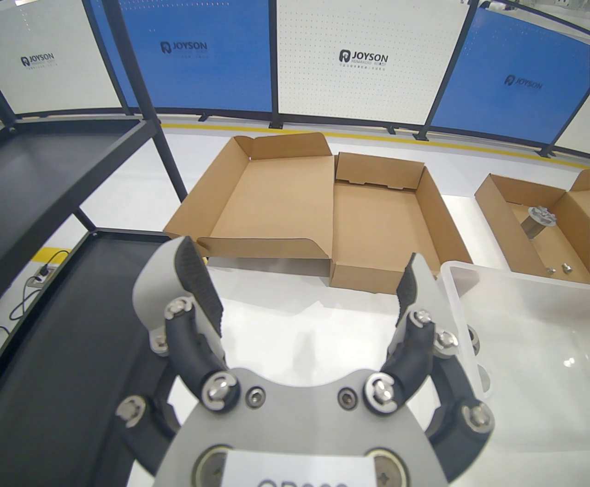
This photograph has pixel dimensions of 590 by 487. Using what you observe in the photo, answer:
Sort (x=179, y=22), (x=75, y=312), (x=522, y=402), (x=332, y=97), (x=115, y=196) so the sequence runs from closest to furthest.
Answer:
(x=522, y=402), (x=75, y=312), (x=115, y=196), (x=179, y=22), (x=332, y=97)

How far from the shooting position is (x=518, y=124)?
1886 millimetres

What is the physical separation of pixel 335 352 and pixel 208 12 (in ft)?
7.259

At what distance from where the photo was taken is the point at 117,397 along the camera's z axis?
39.2cm

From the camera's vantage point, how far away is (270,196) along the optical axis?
43.6 cm

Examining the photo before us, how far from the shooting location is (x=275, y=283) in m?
0.365

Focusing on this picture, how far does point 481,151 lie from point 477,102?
1.527ft

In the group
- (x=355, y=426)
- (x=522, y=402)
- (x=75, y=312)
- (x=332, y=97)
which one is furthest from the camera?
(x=332, y=97)

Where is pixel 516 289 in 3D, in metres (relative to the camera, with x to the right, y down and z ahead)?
(0.316, 0.064, 0.292)

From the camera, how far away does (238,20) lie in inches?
58.10

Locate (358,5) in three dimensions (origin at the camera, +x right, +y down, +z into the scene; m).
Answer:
(0.459, -1.655, 1.402)

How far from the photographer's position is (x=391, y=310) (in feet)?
1.109

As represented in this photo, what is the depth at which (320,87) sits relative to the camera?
1866mm

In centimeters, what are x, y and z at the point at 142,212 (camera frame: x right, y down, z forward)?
(-84.7, -18.2, 122.0)

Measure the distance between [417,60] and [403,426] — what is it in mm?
2374

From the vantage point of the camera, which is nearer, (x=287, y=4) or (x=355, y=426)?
(x=355, y=426)

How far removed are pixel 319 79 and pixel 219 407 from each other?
2281 millimetres

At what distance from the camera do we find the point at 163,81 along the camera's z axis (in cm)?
176.2

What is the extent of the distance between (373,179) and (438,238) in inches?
8.19

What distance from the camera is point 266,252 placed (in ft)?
1.021

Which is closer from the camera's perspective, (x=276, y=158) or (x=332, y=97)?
(x=276, y=158)

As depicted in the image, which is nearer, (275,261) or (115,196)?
(275,261)

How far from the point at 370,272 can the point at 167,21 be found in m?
2.251
